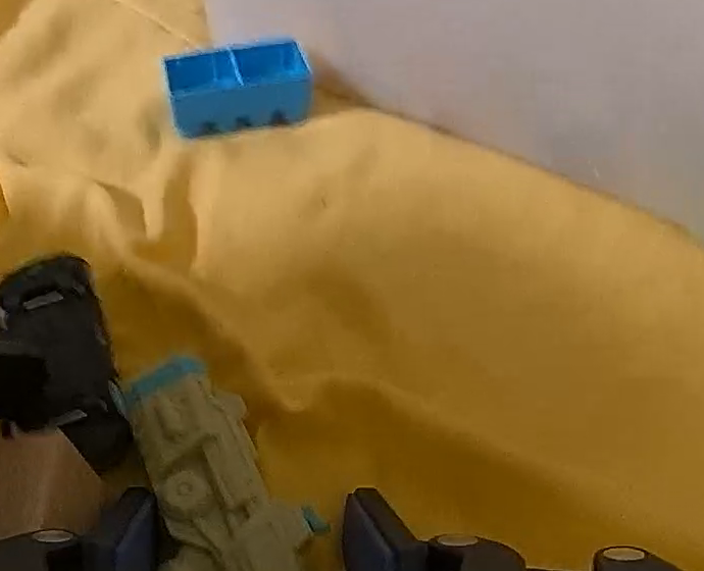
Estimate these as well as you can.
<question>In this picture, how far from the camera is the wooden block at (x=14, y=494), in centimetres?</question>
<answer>around 11.7 centimetres</answer>
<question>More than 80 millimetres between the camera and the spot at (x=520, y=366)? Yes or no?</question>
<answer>yes</answer>
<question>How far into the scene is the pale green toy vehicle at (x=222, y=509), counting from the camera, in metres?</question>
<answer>around 0.145 metres</answer>
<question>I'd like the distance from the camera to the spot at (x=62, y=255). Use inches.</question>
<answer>around 7.5 inches</answer>
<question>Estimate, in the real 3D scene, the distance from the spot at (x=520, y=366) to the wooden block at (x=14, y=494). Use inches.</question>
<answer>around 5.0 inches</answer>
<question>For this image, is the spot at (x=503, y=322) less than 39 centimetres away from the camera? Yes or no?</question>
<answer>yes</answer>
